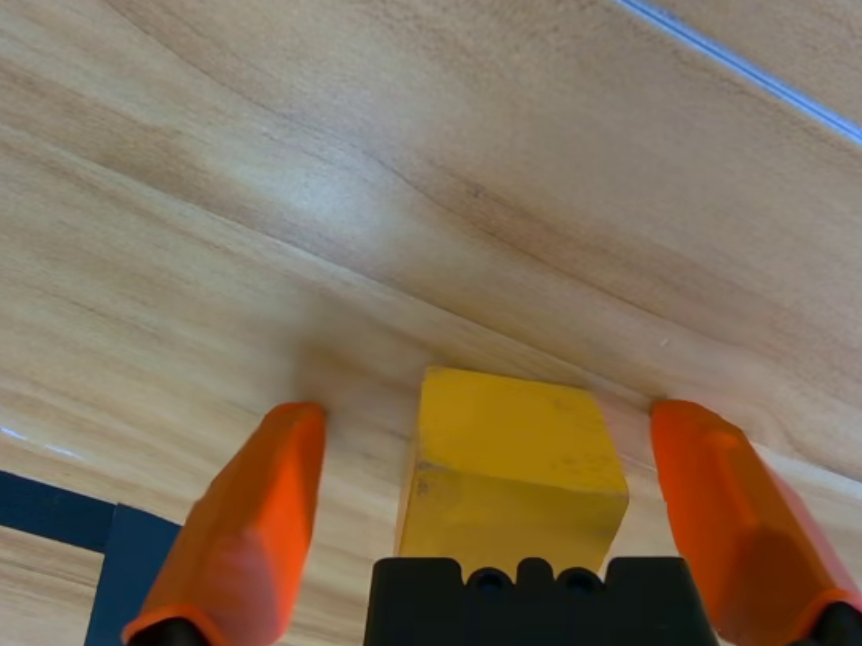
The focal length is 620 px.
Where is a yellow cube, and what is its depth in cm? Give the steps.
Location: (515, 469)
Endpoints: (409, 465), (627, 499)
Size in pixels = √((627 - 409)² + (499 - 465)²) = 221 px
Physical size ≈ 4.0 cm
Distance from the camera = focal length × physical size / size in pixels = 620 × 4.0 / 221 = 11.2 cm
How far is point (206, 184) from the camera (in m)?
0.121
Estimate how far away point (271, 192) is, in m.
0.122
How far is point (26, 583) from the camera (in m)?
0.177
